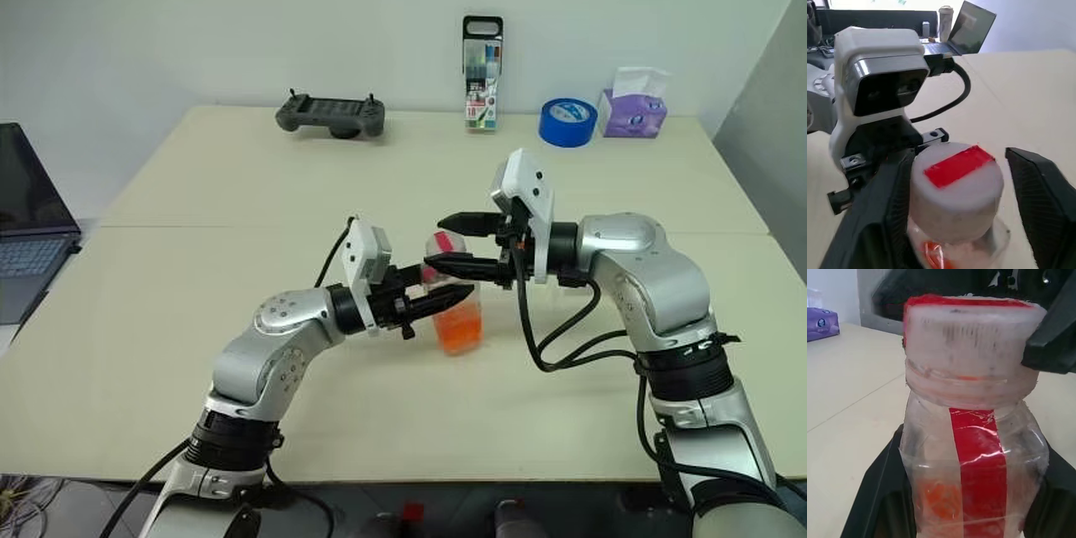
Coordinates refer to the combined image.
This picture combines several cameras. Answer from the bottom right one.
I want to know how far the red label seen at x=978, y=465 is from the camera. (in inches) Approx. 2.2 in.
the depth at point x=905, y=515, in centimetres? Approx. 6.1 cm.
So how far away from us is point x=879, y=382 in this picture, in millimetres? Approx. 399 mm.
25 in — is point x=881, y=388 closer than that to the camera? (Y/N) Y.
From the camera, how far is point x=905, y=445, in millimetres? Approx. 66 mm.
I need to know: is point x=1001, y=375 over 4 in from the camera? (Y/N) N.
